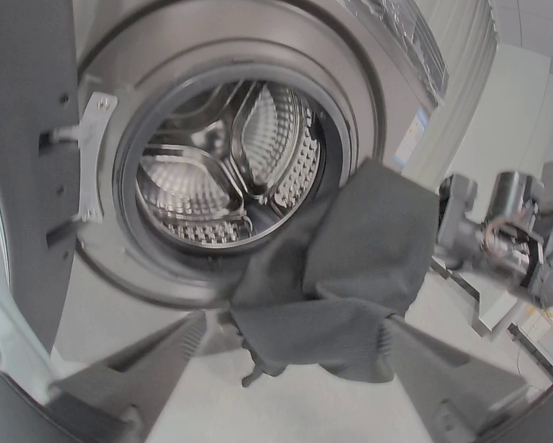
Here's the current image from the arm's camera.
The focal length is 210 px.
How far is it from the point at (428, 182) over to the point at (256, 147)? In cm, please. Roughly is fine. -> 197 cm
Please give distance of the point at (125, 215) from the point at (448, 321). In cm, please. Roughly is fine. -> 176 cm
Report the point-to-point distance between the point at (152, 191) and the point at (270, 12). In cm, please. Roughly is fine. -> 44 cm
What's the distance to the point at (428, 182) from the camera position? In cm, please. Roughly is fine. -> 174 cm
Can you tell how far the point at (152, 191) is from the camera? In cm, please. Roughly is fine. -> 45 cm
